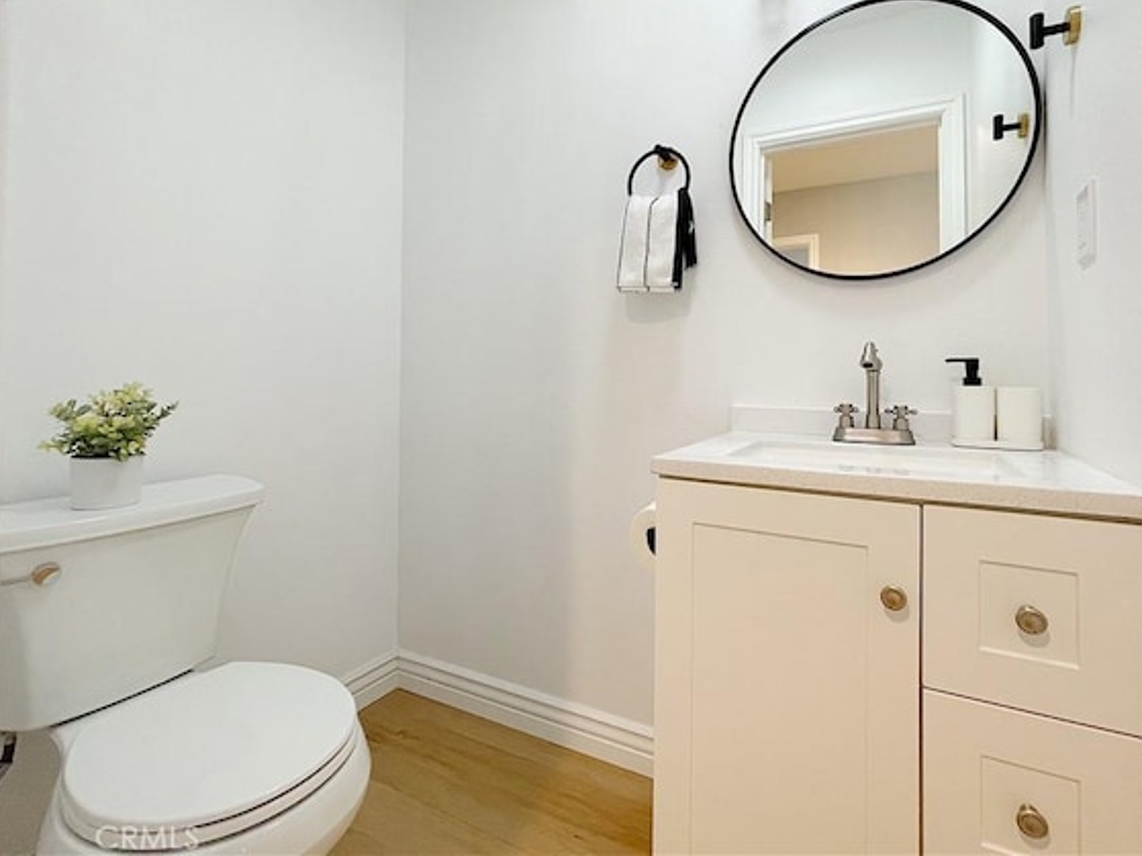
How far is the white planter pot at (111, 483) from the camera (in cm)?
113.2
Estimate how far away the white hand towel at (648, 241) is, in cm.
154.5
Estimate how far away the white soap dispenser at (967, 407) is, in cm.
123.5
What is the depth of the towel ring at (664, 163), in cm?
160.5
